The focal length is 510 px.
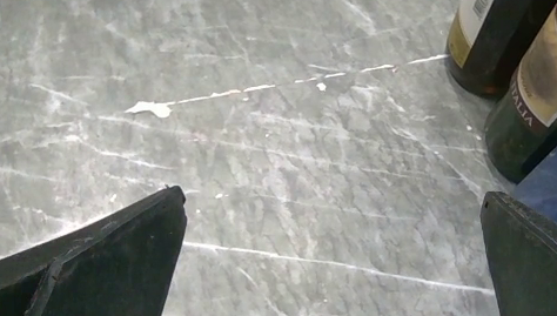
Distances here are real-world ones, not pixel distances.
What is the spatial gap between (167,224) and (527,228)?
9.1 cm

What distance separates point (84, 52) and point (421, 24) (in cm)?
28.3

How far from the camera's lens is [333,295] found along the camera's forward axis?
0.344m

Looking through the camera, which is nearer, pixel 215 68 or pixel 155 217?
pixel 155 217

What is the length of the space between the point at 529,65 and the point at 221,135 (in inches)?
8.88

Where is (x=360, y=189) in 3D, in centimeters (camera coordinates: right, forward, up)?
(6.1, 37.3, -2.3)

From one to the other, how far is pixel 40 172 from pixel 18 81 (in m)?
0.085

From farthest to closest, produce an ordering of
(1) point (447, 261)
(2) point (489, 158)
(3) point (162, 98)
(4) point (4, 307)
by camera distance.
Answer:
(3) point (162, 98) → (2) point (489, 158) → (1) point (447, 261) → (4) point (4, 307)

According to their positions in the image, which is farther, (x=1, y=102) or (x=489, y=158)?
(x=1, y=102)

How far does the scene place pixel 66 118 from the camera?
1.354ft

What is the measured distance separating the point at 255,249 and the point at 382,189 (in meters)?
0.101

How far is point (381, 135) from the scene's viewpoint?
390mm

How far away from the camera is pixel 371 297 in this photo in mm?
341

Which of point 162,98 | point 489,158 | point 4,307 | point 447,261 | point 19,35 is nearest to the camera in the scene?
point 4,307

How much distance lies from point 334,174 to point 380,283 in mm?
86

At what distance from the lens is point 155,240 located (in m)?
0.135

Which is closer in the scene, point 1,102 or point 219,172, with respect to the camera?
point 219,172

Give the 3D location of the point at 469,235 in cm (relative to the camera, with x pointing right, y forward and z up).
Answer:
(13.7, 35.3, -5.6)

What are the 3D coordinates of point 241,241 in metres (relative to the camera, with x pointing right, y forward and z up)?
(-0.024, 0.363, -0.058)

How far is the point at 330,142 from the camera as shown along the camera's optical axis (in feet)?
1.279

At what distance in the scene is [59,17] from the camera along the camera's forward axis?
17.87 inches

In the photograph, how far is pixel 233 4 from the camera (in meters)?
0.450

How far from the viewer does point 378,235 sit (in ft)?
1.173
